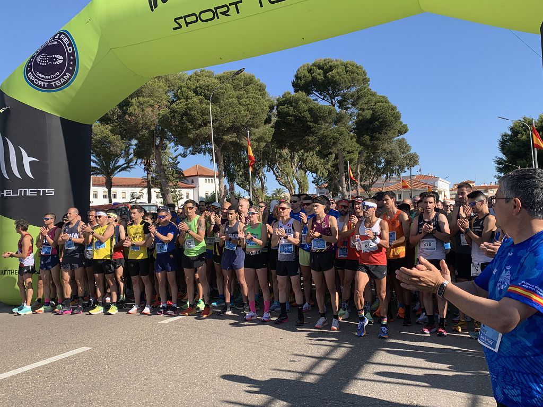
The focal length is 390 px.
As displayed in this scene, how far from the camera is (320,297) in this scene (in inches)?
237

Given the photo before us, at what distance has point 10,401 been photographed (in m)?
3.69

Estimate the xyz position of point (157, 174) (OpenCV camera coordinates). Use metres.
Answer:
(-9.82, -2.54, 33.62)

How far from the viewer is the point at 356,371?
4.09 meters

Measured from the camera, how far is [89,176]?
8633 millimetres

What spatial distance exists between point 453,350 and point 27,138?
8295mm

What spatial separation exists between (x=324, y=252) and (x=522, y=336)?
14.0 feet

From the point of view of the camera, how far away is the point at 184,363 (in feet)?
14.6

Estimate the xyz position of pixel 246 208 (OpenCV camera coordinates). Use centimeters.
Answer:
(-45, 8, 692)

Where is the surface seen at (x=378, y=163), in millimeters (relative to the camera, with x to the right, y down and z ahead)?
(13537, -5072, 49344)

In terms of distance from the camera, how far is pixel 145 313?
7.09m

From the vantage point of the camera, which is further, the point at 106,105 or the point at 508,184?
the point at 106,105

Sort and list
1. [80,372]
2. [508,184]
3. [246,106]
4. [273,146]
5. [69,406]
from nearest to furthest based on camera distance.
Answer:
[508,184] < [69,406] < [80,372] < [246,106] < [273,146]

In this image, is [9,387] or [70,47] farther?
[70,47]

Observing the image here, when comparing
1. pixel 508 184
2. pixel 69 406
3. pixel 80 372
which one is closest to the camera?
pixel 508 184

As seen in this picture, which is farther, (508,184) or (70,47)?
(70,47)

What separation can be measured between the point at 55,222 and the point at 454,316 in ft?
25.0

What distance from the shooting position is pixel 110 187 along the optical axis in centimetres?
3475

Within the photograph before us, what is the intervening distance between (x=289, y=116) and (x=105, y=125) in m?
14.1

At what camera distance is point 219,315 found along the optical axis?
684 cm

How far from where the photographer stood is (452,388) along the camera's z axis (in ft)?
12.0

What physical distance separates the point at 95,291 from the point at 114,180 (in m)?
76.4

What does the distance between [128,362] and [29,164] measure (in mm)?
5226
